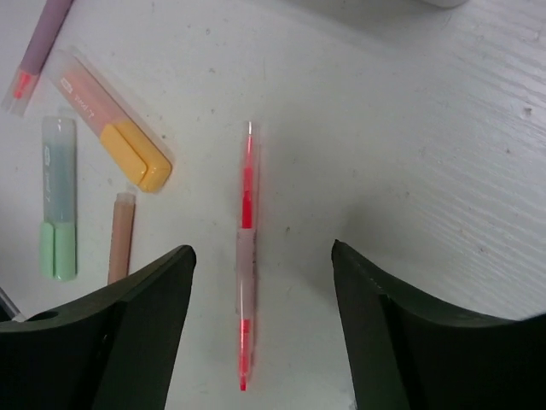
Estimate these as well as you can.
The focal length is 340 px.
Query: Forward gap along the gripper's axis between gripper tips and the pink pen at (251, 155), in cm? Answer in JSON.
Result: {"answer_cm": 5}
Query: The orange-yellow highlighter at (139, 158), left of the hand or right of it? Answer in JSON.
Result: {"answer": "left"}
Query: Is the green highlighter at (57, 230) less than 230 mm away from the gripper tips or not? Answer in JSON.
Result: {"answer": true}
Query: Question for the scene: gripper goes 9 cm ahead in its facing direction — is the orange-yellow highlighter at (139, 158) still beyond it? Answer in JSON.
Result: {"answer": false}
